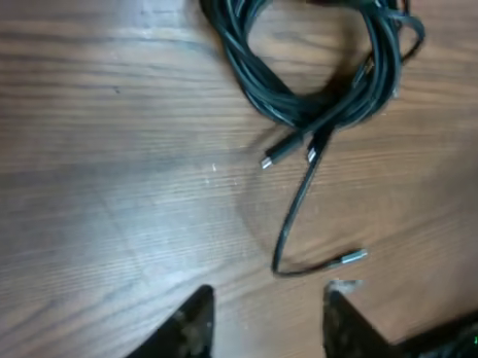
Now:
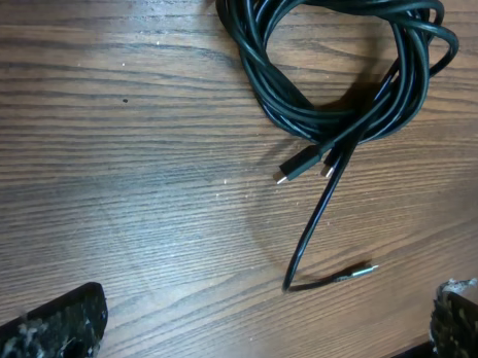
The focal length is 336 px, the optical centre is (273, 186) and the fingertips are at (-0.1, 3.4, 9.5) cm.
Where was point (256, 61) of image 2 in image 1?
[238, 51]
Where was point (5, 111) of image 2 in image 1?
[6, 101]
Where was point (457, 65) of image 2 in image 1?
[433, 57]
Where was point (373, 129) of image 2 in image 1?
[352, 115]
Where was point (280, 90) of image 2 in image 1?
[263, 79]
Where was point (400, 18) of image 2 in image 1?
[370, 8]
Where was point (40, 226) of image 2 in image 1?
[40, 212]
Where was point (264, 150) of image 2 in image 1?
[250, 139]
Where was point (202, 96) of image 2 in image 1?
[190, 86]
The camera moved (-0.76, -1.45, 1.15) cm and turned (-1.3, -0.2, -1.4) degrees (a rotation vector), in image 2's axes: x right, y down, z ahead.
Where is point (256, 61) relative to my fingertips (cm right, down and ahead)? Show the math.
In image 1: (238, 51)
Lens distortion: small
Without the rotation = (238, 51) rotated by (1.3, 0.2, 1.4) degrees = (242, 41)
Shift in y = 41 − 61 = -20 px
Pixels from centre = 41 − 186 = -145 px
Depth = (focal length × move down − pixels from centre × move ahead) / shift = (336 × (-1.45) − (-145) × 1.15) / (-20) = (-487.2 − (-166.75)) / (-20) = -320.45 / (-20) = 16.0 cm
Right of the camera = (x − centre x) × depth / focal length = (256 − 273) × 16.0 / 336 = -0.8 cm
Down from the camera = (y − centre y) × depth / focal length = (61 − 186) × 16.0 / 336 = -6.0 cm
Offset = (right, down, depth) − fingertips = (-0.8, -6.0, 16.0) − (-0.1, 3.4, 9.5) = (-0.7, -9.4, 6.5) cm
Would closing now pinch that exact spot? no
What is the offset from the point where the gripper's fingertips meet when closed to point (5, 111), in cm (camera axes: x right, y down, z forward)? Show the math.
In image 1: (6, 101)
Lens distortion: small
Without the rotation = (6, 101) rotated by (1.3, 0.2, 1.4) degrees = (9, 87)
Shift in y = 87 − 111 = -24 px
Pixels from centre = 87 − 186 = -99 px
Depth = (focal length × move down − pixels from centre × move ahead) / shift = (336 × (-1.45) − (-99) × 1.15) / (-24) = (-487.2 − (-113.85)) / (-24) = -373.35 / (-24) = 15.6 cm
Right of the camera = (x − centre x) × depth / focal length = (5 − 273) × 15.6 / 336 = -12.4 cm
Down from the camera = (y − centre y) × depth / focal length = (111 − 186) × 15.6 / 336 = -3.5 cm
Offset = (right, down, depth) − fingertips = (-12.4, -3.5, 15.6) − (-0.1, 3.4, 9.5) = (-12.3, -6.9, 6.1) cm
Would closing now pinch that exact spot? no
